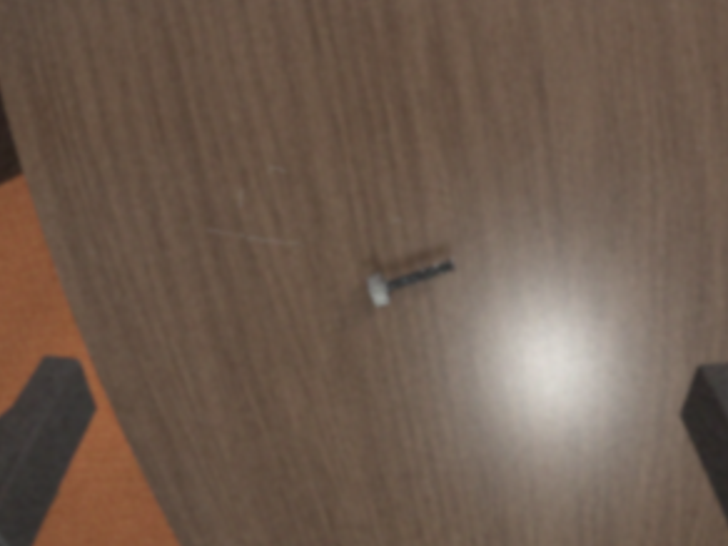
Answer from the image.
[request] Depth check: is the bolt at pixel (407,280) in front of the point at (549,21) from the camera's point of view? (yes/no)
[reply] No.
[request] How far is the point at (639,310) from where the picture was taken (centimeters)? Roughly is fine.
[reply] 29
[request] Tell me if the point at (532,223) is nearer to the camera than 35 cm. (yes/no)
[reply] Yes.
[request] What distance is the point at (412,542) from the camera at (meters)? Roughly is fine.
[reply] 0.36
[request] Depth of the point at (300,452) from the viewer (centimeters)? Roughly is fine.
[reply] 34
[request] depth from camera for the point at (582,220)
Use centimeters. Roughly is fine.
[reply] 27
